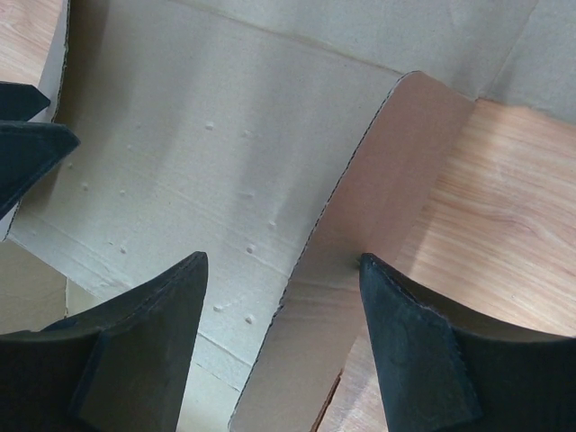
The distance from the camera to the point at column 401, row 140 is 5.6 in.
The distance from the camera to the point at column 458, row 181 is 6.6 in.
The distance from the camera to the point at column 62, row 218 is 8.9 in.
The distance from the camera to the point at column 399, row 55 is 6.3 in.
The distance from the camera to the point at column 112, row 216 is 8.5 in.
